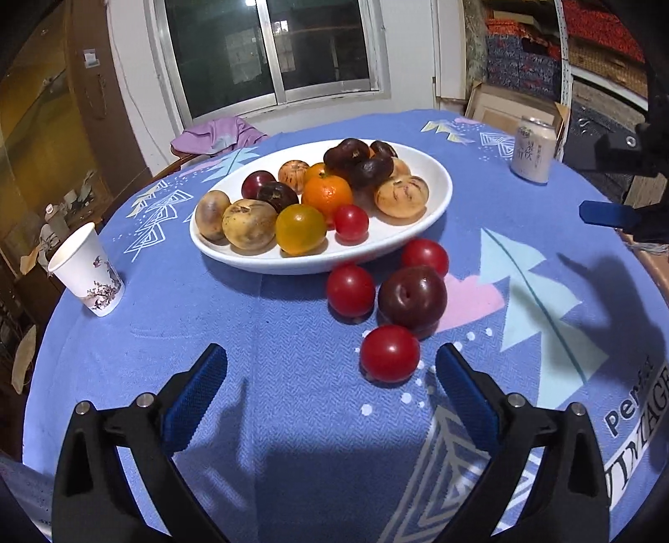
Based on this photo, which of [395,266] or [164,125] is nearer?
[395,266]

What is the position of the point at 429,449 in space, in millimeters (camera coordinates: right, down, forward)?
(49, 86, 99)

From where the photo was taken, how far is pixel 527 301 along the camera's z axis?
0.145 metres

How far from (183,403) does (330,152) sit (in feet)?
0.694

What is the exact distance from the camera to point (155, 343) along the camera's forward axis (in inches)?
6.47

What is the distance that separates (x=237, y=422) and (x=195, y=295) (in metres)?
0.117

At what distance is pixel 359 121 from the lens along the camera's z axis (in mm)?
497

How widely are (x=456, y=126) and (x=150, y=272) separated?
0.592 meters

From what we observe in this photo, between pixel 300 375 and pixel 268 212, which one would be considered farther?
pixel 268 212

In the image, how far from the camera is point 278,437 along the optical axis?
0.114 m

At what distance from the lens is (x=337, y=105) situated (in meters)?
1.131

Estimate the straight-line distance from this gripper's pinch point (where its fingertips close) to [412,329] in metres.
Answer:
0.045

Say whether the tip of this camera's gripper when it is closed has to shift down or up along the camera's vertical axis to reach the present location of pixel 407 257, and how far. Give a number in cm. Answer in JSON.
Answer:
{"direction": "up", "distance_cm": 4.6}

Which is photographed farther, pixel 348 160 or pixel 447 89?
pixel 447 89

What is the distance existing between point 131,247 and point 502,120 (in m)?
1.535

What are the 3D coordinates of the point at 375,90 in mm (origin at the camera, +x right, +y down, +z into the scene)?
(257, -1063, 1186)

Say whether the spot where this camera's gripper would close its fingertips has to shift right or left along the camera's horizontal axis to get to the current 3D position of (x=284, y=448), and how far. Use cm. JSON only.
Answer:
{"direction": "left", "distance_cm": 2.3}

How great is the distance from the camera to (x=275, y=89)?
3.566 ft

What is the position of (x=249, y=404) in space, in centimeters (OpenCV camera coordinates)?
(-4.6, 7.4, 12.8)

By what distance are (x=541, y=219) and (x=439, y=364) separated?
232mm

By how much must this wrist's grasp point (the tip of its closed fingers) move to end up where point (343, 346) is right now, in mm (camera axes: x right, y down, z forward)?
(8, 7, 18)

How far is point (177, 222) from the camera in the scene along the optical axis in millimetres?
300

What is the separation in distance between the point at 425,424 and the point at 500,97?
152.6 cm

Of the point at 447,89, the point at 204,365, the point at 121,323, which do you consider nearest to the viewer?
the point at 204,365

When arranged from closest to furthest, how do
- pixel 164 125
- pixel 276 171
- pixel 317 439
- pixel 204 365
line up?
pixel 204 365
pixel 317 439
pixel 276 171
pixel 164 125

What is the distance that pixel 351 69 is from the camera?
3.619 feet

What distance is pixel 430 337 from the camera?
14.3 cm
